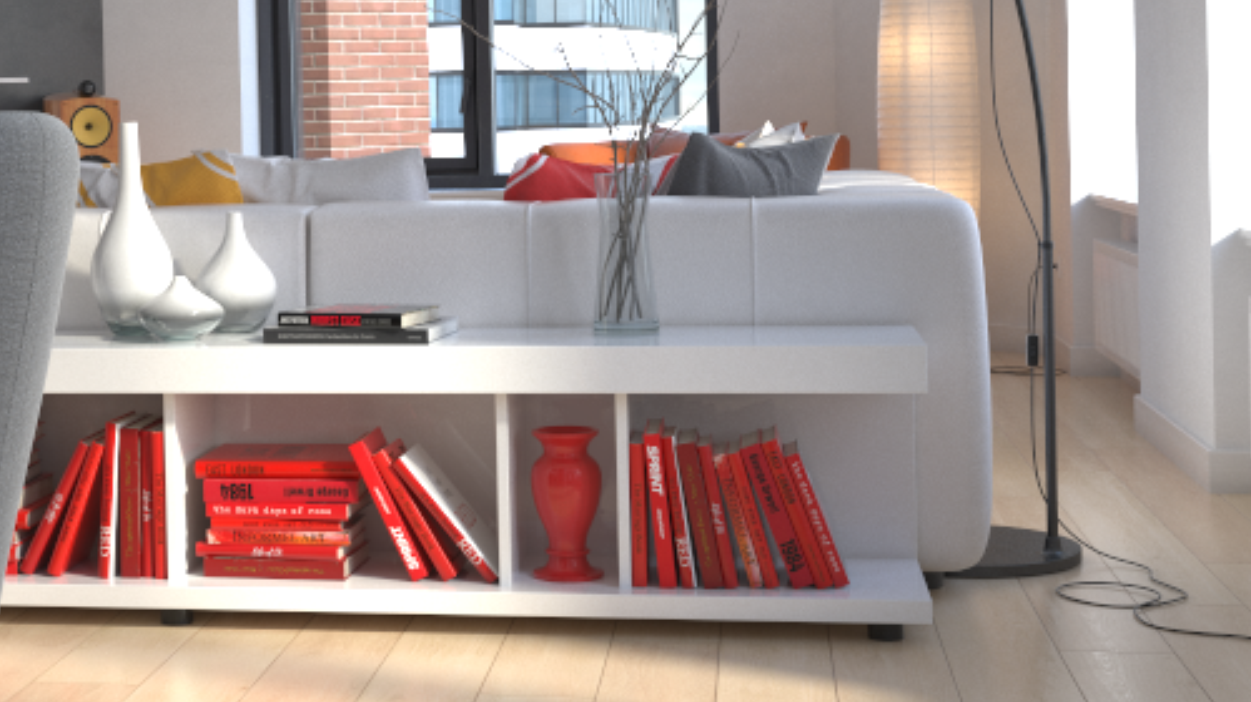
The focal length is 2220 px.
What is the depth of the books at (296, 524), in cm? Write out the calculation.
Endpoints: (212, 524), (361, 524)
Physical size: about 27.0 cm
Apparent size = 361 - 212 = 149 px
Distance from the camera = focal length * physical size / apparent size = 2220 * 27.0 / 149 = 402.3 cm
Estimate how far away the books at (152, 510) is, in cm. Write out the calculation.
Endpoints: (151, 422), (154, 577)
Physical size: about 28.4 cm
Apparent size = sqrt((154 - 151)^2 + (577 - 422)^2) = 155 px
Distance from the camera = focal length * physical size / apparent size = 2220 * 28.4 / 155 = 406.8 cm
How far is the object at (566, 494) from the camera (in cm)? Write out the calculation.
Endpoints: (565, 425), (567, 582)
Physical size: about 27.5 cm
Apparent size = sqrt((567 - 565)^2 + (582 - 425)^2) = 157 px
Distance from the camera = focal length * physical size / apparent size = 2220 * 27.5 / 157 = 388.9 cm
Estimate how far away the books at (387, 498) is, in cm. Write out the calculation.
Endpoints: (363, 435), (422, 579)
Physical size: about 27.9 cm
Apparent size = sqrt((422 - 363)^2 + (579 - 435)^2) = 156 px
Distance from the camera = focal length * physical size / apparent size = 2220 * 27.9 / 156 = 397.0 cm
